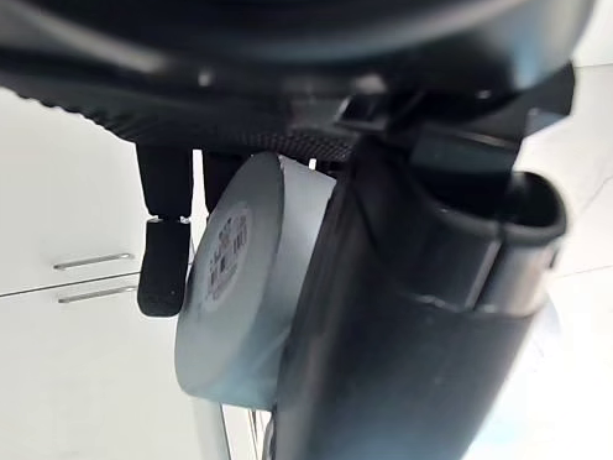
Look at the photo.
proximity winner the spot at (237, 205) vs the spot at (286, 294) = spot at (286, 294)
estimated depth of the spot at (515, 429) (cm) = 12.9
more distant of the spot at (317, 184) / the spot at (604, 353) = spot at (604, 353)
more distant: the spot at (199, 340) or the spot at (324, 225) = spot at (199, 340)
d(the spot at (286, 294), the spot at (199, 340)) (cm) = 3.8
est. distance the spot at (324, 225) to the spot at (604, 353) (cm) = 132.1
